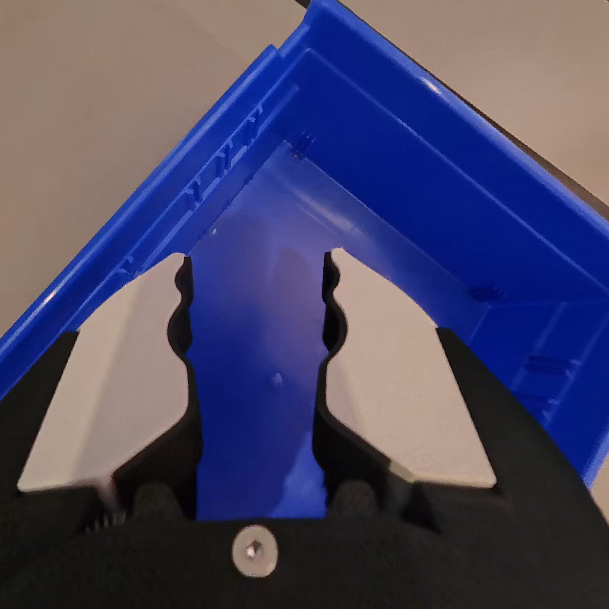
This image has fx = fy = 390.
camera distance difference point x=223, y=497 vs point x=143, y=230: 3 in
camera distance difference point x=528, y=182 vs point x=578, y=487: 5 in
camera distance difference point x=130, y=138 vs point x=391, y=363: 6 in
point x=607, y=272 z-depth: 8 in
point x=607, y=272–point x=391, y=363 distance: 7 in
